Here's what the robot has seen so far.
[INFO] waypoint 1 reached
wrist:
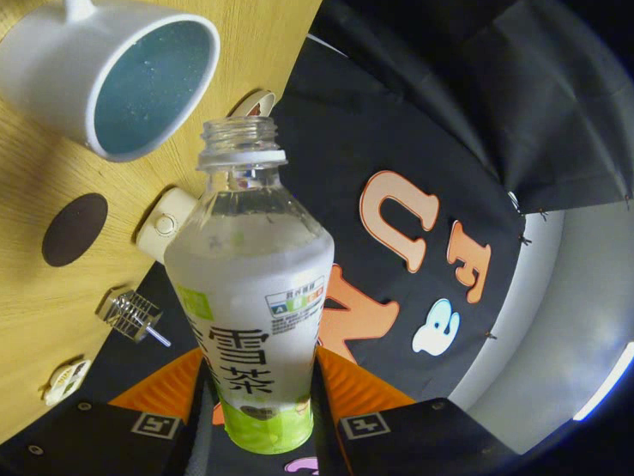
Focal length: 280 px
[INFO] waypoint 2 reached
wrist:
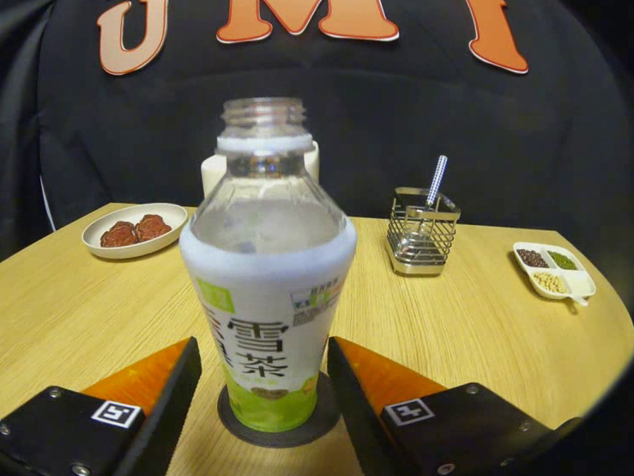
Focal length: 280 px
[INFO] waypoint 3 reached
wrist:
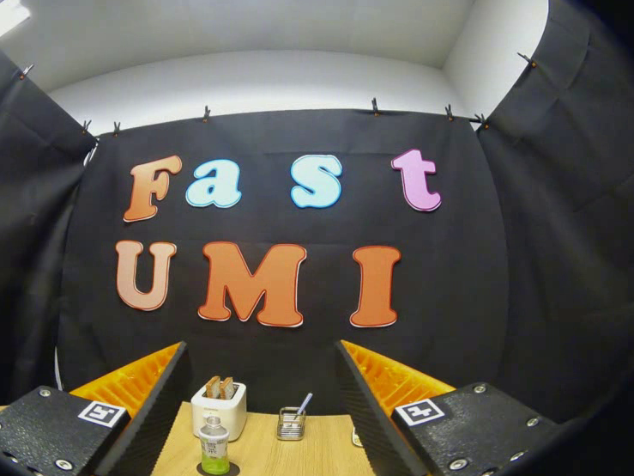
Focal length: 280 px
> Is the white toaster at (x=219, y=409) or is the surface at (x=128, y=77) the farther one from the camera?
the surface at (x=128, y=77)
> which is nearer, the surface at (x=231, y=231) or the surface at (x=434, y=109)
the surface at (x=231, y=231)
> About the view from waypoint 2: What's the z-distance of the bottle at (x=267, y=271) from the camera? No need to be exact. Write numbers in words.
seventy millimetres
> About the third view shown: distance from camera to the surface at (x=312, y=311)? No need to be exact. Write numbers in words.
eight hundred thirty-eight millimetres
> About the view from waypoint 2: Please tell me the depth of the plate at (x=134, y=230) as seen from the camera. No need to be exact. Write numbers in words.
three hundred eighty-one millimetres
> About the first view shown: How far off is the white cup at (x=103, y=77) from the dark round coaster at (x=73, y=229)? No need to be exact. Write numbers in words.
two hundred forty-six millimetres
